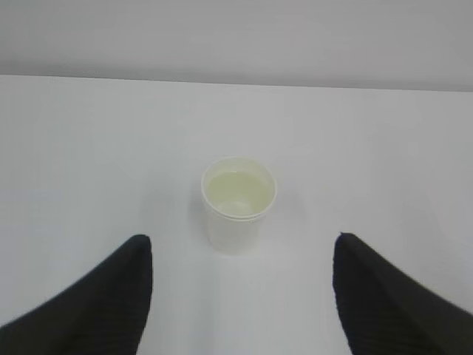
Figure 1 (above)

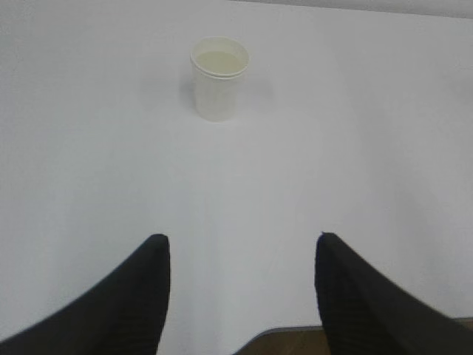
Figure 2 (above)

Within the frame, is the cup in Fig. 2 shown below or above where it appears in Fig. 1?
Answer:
above
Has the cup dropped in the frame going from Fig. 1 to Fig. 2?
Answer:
no
